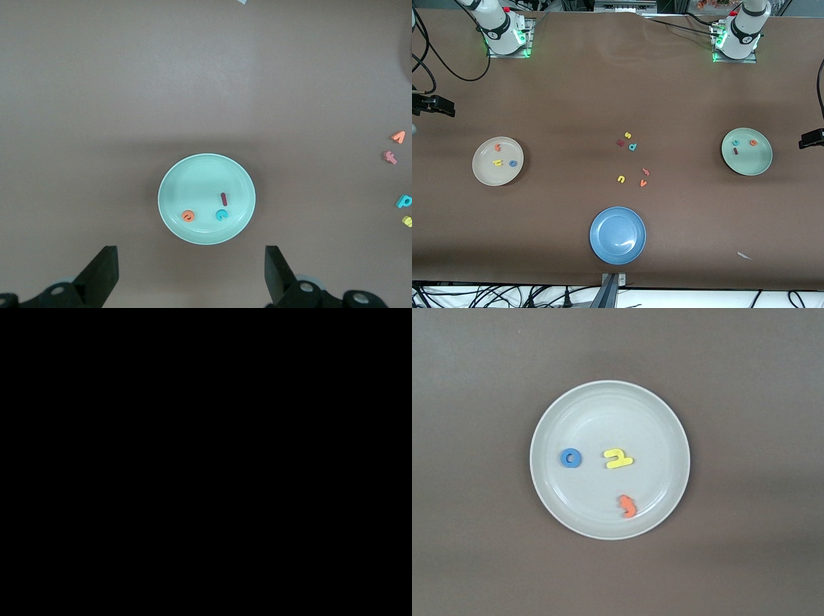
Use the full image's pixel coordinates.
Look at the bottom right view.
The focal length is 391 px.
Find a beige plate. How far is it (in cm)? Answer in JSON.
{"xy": [610, 412], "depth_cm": 48.3}
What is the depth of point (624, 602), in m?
0.568
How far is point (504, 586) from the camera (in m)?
0.561
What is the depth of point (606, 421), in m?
0.487
